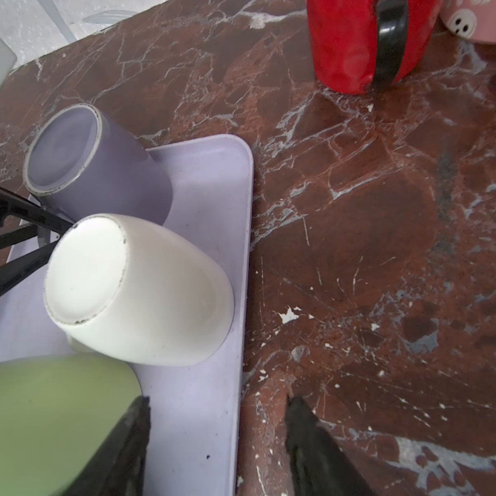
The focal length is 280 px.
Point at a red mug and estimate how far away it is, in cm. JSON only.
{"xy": [352, 48], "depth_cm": 19.1}
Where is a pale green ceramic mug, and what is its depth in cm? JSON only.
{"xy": [8, 431], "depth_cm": 13.0}
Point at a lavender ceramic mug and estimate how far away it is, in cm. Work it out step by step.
Pixel: (90, 171)
Endpoints: (68, 217), (133, 137)
Apparent size = √((133 - 68)² + (217 - 137)²) = 103 px
Real size ≈ 7.2 cm
Distance from the camera = focal length × real size / apparent size = 280 × 7.2 / 103 = 19.6 cm
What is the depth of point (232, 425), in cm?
17.1
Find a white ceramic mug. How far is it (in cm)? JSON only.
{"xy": [137, 295], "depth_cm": 12.5}
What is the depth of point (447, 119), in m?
0.195
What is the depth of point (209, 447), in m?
0.181
